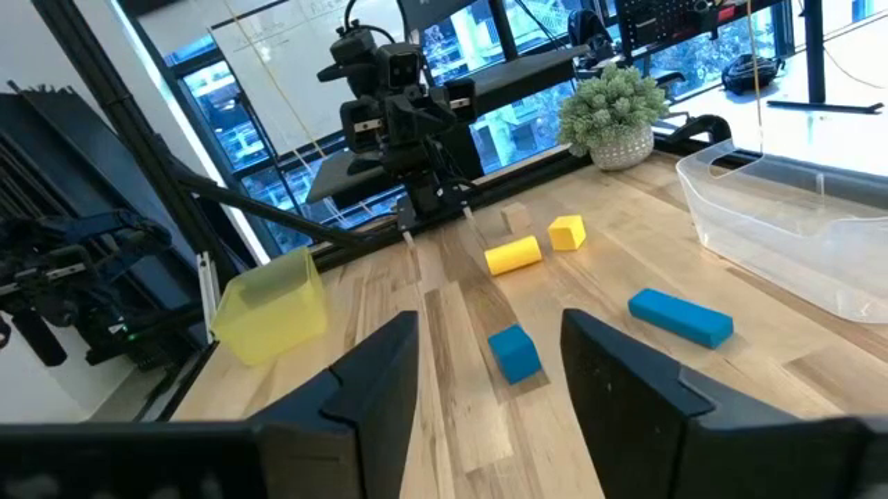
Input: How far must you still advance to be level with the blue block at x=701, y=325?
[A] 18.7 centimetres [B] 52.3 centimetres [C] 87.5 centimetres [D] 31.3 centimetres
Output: [A]
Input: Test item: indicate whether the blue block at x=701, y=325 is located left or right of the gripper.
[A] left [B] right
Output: [B]
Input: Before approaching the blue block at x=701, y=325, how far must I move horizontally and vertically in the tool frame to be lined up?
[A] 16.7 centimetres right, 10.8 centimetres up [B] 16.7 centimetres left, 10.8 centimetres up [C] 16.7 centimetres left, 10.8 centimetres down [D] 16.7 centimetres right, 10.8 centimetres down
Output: [D]
